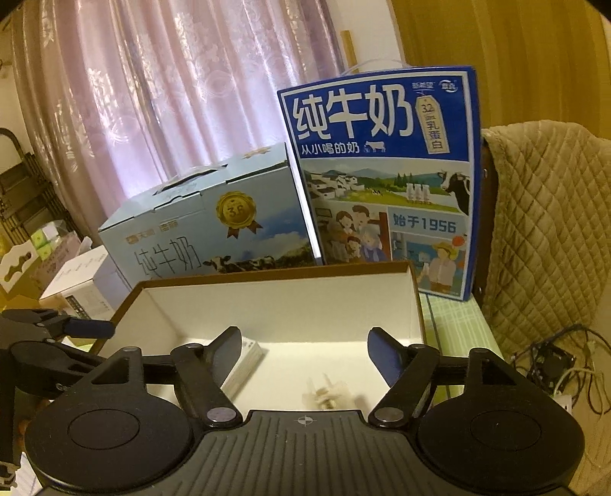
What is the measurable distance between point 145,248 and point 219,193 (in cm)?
13.1

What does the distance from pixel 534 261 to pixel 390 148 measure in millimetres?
333

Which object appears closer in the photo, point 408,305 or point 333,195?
point 408,305

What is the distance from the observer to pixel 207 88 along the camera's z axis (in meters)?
1.016

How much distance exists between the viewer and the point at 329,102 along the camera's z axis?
27.4cm

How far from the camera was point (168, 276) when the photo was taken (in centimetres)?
35.9

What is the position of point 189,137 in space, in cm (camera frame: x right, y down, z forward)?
(-53.1, -58.5, 115.0)

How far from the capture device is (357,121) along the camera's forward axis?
0.889 feet

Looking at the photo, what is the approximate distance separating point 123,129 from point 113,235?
46.75 inches

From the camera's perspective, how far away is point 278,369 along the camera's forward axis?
0.327 metres

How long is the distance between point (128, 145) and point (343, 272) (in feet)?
4.613

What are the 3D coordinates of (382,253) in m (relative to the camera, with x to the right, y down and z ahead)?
(0.100, -0.014, 0.366)

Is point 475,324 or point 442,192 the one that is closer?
point 442,192

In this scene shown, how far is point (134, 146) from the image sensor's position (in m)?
1.147

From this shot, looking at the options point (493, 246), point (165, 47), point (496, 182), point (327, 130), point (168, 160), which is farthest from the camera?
point (168, 160)

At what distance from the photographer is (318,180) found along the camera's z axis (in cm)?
35.0

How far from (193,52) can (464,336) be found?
134.9 cm

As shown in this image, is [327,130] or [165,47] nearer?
[327,130]

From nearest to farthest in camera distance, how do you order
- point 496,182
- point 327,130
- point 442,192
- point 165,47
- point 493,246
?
point 442,192 < point 327,130 < point 496,182 < point 493,246 < point 165,47

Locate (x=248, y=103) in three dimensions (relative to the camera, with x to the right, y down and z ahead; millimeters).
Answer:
(-244, -695, 1080)

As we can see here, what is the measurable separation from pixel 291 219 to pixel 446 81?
0.225m

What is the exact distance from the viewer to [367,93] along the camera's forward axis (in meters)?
0.244

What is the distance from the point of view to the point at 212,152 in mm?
1198
